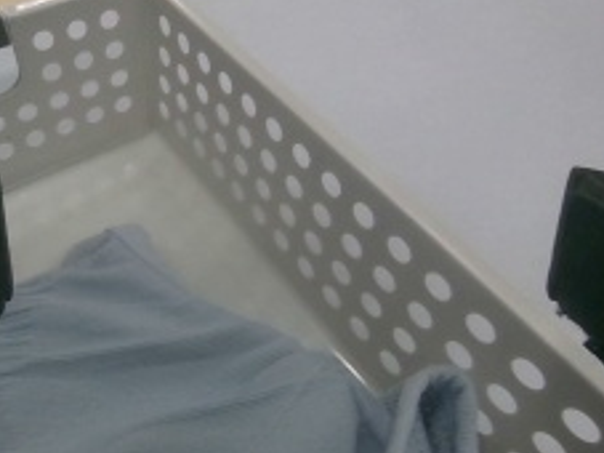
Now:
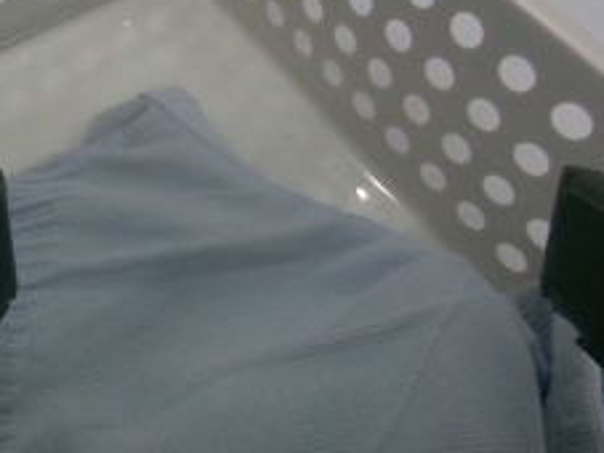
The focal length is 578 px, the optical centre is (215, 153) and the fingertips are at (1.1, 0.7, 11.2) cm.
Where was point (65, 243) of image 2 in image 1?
[35, 341]
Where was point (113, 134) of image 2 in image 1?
[83, 259]
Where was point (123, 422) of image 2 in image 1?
out of view
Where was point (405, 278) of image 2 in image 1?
[281, 366]
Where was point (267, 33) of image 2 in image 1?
[214, 183]
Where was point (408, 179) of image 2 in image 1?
[317, 300]
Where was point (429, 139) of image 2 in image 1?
[325, 267]
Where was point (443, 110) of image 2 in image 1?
[329, 245]
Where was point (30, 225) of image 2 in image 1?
[10, 327]
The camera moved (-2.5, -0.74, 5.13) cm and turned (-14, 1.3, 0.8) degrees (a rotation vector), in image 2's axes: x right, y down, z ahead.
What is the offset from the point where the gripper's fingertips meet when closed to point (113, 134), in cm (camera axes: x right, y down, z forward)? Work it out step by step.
Same point in image 1: (83, 259)
Lens distortion: small
Corrected for the turn = (83, 259) rotated by (14, -1.3, -0.8) degrees = (72, 119)
Parallax in x = 72 − 113 = -41 px
Pixels from centre = 72 − 215 = -143 px
Depth = (focal length × move right − pixels from centre × move ahead) ÷ parallax = (578 × (-2.5) − (-143) × 5.13) ÷ (-41) = (-1445 − (-733.59)) ÷ (-41) = -711.41 ÷ (-41) = 17.4 cm
Right of the camera = (x − centre x) × depth ÷ focal length = (113 − 215) × 17.4 ÷ 578 = -3.1 cm
Down from the camera = (y − centre y) × depth ÷ focal length = (134 − 153) × 17.4 ÷ 578 = -0.6 cm
Offset = (right, down, depth) − fingertips = (-3.1, -0.6, 17.4) − (1.1, 0.7, 11.2) = (-4.2, -1.3, 6.2) cm
Between the fingers? no
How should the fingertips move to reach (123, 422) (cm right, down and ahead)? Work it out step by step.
Same point in image 1: out of view, so can't triangulate
Depth ≈ 12.2 cm
Right of the camera = (x − centre x) × depth ÷ focal length = (123 − 215) × 12.2 ÷ 578 = -1.9 cm
Down from the camera = (y − centre y) × depth ÷ focal length = (422 − 153) × 12.2 ÷ 578 = 5.7 cm
Offset = (right, down, depth) − fingertips = (-1.9, 5.7, 12.2) − (1.1, 0.7, 11.2) = (-3.0, 5.0, 1.0) cm
Between the fingers? no
